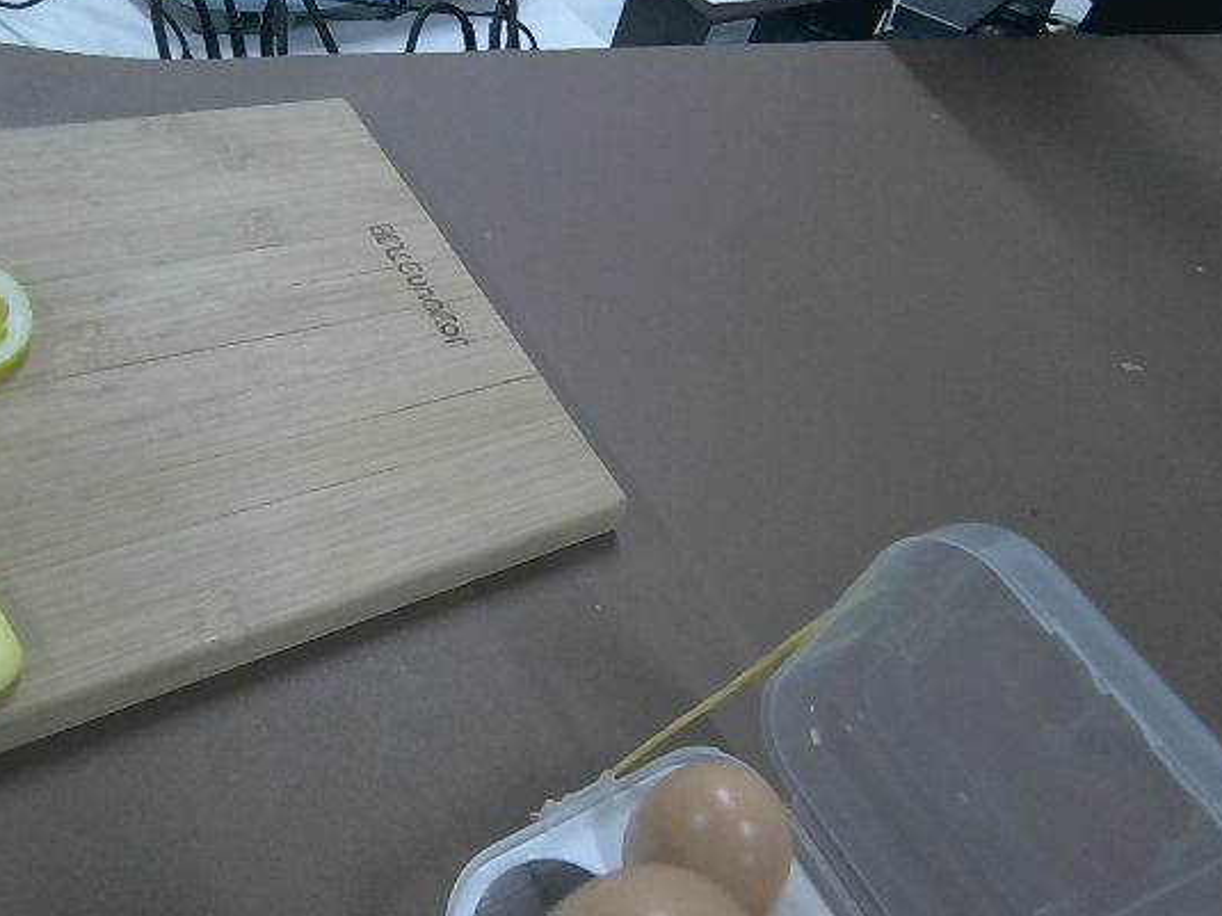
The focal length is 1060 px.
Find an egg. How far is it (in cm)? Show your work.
Location: (711, 818)
Edge pixels: (646, 798), (791, 861)
Apparent span = sqrt((791 - 646)^2 + (861 - 798)^2) = 158 px
Real span ≈ 3.8 cm
Depth = focal length * real span / apparent span = 1060 * 3.8 / 158 = 25.5 cm
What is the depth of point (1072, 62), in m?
0.77
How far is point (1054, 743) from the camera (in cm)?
24.5
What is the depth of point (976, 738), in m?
0.26
